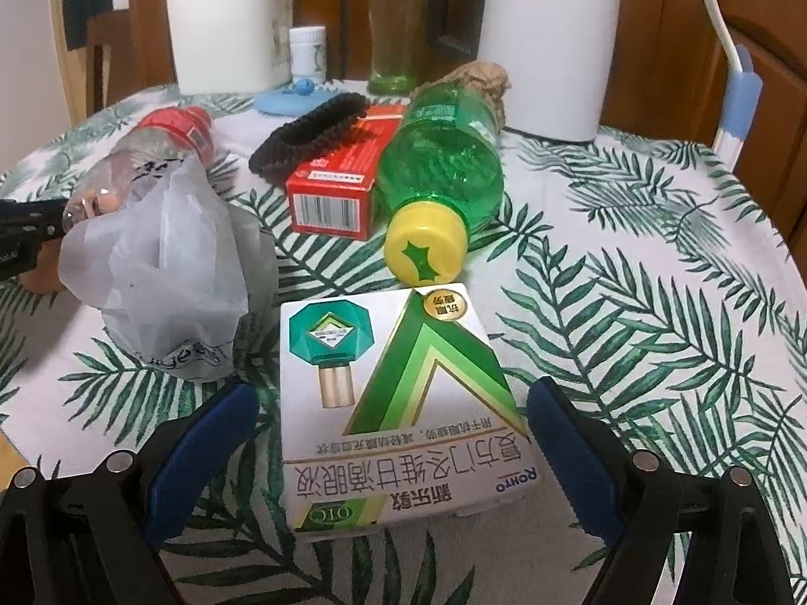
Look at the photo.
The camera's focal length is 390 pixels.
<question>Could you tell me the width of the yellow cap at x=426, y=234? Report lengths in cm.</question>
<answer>2.9 centimetres</answer>
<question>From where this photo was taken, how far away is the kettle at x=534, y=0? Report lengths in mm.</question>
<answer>232 millimetres</answer>
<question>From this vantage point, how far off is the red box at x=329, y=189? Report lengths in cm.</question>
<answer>17.0 centimetres</answer>
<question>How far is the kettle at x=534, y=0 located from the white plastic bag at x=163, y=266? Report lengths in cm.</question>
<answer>32.1 centimetres</answer>
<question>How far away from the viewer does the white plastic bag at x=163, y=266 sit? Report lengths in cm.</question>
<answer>8.8 centimetres</answer>
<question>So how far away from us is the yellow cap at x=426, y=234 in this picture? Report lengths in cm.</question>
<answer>12.5 centimetres</answer>
